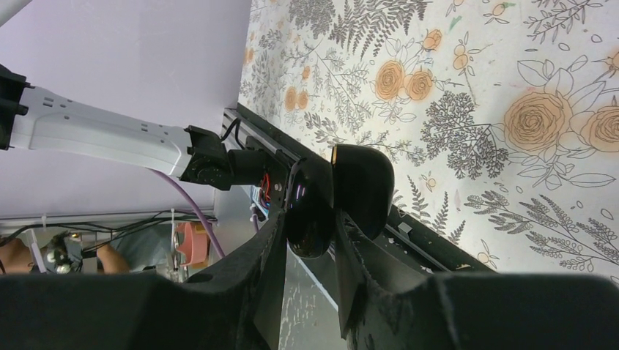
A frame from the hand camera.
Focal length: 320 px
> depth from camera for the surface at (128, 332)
1.2 in
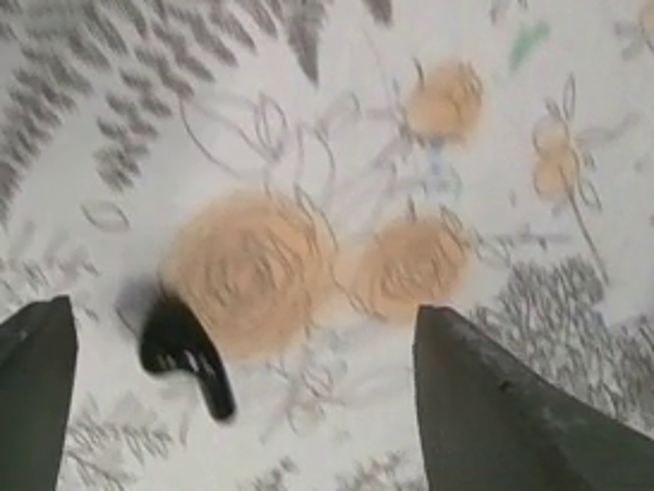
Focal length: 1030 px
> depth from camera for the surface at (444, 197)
9.3 in
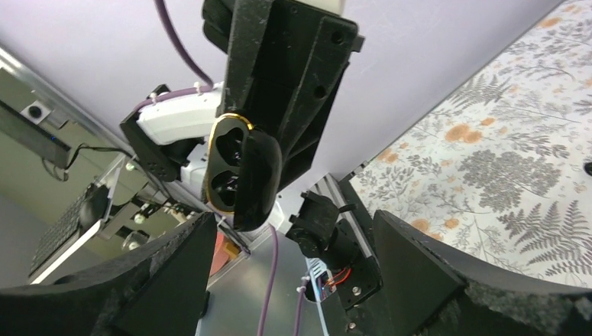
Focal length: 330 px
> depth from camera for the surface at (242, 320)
27.3 in
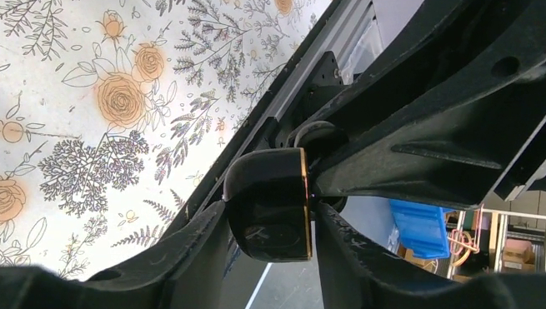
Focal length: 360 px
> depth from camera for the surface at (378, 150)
5.3 in
